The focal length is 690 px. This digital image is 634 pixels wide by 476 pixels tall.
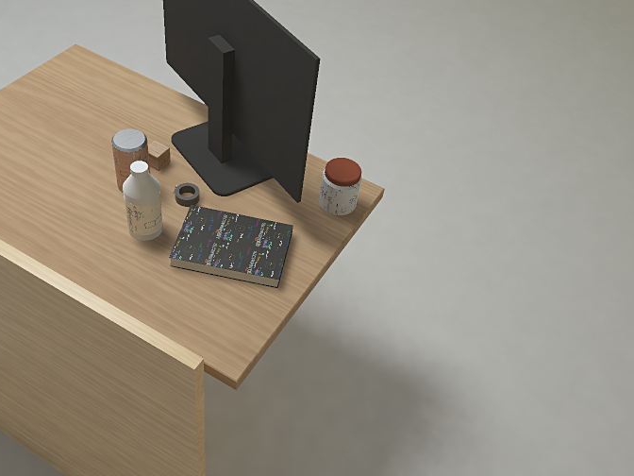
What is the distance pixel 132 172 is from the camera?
1.196 metres

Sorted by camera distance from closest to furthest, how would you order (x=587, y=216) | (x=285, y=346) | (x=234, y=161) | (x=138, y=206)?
(x=138, y=206) < (x=234, y=161) < (x=285, y=346) < (x=587, y=216)

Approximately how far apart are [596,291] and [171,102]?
4.674 feet

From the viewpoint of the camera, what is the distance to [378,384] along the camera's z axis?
1840 mm

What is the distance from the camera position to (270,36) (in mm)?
1146

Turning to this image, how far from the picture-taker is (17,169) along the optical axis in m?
1.382

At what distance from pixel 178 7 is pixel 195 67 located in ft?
0.401

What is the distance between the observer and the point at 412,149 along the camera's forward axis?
2.513m

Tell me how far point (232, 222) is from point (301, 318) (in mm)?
697

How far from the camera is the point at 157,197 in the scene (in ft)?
4.065

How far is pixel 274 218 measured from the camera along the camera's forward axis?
1373mm

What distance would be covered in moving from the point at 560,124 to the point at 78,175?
1996 millimetres

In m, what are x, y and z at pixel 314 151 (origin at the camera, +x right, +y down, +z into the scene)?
(-0.009, -0.307, 2.443)

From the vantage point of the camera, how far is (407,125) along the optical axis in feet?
8.550

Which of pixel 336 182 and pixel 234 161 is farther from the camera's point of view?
pixel 234 161

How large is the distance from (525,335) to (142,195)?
4.150 ft

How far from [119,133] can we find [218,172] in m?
0.219

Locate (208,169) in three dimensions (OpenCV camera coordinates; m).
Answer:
(-0.227, -0.142, 1.431)

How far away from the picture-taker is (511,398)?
1859mm

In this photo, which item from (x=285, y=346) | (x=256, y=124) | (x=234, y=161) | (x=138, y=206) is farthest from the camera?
(x=285, y=346)

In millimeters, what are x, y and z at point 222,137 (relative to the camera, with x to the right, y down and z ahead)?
(-193, -204, 1394)

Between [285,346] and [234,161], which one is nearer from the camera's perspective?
[234,161]
